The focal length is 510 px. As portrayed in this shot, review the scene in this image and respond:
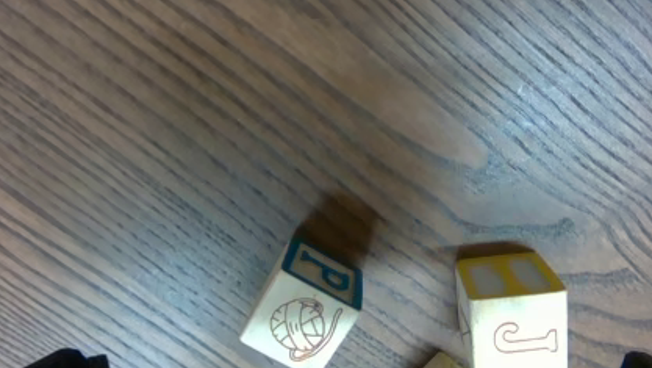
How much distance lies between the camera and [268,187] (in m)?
0.183

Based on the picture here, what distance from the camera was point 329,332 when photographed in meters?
0.162

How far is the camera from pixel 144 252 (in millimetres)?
194

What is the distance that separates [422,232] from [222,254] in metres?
0.075

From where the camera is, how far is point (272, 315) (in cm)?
16.2

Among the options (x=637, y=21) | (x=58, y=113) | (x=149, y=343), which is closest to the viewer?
(x=637, y=21)

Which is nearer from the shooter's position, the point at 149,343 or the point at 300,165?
the point at 300,165

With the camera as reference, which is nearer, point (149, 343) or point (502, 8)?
point (502, 8)

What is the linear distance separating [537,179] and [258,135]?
0.097 metres

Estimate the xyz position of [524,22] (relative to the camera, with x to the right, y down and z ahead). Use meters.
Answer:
(0.063, -0.051, 0.160)

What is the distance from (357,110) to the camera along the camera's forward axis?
0.173 metres

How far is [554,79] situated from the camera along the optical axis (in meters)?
0.164

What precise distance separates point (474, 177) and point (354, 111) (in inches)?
1.87

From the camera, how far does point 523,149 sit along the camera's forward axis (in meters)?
0.171

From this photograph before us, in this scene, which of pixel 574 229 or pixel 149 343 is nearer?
pixel 574 229

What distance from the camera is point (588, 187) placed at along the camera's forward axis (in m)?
0.172

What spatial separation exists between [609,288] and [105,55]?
197 mm

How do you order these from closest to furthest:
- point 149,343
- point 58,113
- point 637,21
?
point 637,21 < point 58,113 < point 149,343

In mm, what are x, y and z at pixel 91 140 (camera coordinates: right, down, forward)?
(-84, -15, 183)

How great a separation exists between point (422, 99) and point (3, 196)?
0.158m

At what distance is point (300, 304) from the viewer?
160 mm

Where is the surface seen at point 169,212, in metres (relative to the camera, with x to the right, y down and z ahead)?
(-0.057, 0.010, 0.188)

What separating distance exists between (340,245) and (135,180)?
7.8 cm
